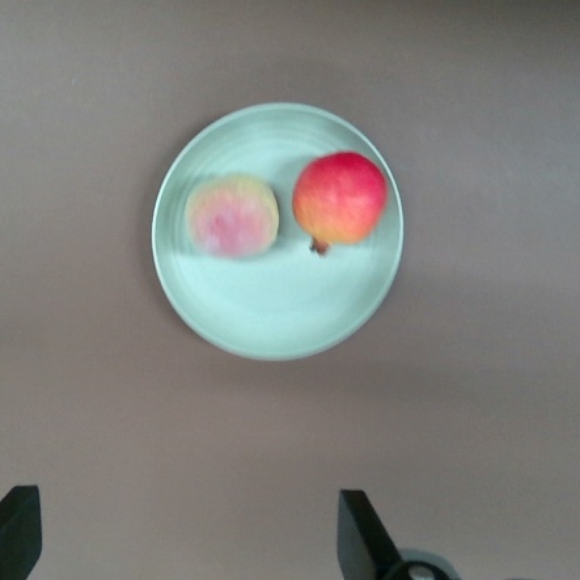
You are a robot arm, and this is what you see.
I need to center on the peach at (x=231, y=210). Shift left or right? Looks like right.
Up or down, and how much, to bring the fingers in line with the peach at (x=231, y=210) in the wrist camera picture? Jog 11.5 cm up.
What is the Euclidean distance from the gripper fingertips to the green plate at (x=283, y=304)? roughly 34.4 cm
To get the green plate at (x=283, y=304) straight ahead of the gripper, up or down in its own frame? The gripper should go up.
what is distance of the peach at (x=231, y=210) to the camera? Around 40.1 cm.
